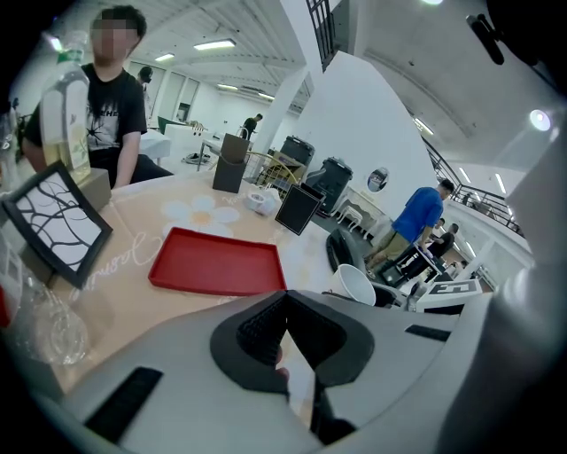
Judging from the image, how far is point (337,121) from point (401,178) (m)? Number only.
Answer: 1.891
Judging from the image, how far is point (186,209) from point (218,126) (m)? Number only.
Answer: 5.800
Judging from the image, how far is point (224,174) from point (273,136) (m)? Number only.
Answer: 2.435
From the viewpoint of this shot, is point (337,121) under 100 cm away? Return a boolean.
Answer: False
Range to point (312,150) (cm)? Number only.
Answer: 226.5
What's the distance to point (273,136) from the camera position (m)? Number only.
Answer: 2.241
